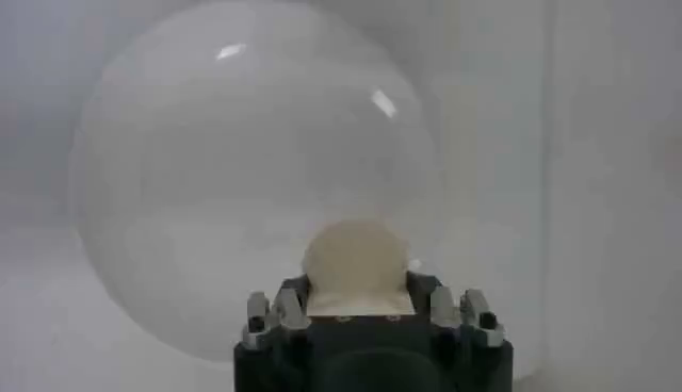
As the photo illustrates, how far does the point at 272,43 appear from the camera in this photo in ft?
0.944

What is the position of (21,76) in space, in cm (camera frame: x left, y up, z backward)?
(23.4, 9.1, -25.0)

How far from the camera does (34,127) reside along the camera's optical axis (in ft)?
0.831

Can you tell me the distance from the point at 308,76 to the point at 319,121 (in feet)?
0.131

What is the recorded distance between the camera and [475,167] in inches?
14.31

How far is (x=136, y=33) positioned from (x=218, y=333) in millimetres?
251

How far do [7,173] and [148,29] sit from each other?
0.484ft

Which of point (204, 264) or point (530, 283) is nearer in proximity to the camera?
point (204, 264)

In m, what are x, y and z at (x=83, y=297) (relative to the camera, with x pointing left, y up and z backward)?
(0.203, -0.075, -0.268)

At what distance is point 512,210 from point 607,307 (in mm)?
159

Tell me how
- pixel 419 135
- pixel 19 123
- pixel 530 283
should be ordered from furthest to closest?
pixel 530 283 > pixel 419 135 > pixel 19 123

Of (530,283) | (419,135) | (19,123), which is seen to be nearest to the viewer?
(19,123)

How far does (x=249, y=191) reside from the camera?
0.975 feet

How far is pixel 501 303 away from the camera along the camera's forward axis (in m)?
0.385

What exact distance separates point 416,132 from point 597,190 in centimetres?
22.6

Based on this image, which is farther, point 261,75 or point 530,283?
point 530,283

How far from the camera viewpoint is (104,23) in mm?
262

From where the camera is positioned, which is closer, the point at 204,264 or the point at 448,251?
the point at 204,264

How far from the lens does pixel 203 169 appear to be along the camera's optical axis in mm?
285

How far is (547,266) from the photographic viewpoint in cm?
40.0

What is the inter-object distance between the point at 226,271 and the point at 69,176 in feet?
0.450

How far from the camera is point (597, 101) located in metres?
0.378

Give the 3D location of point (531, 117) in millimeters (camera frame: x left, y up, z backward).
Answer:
(-208, 92, -381)
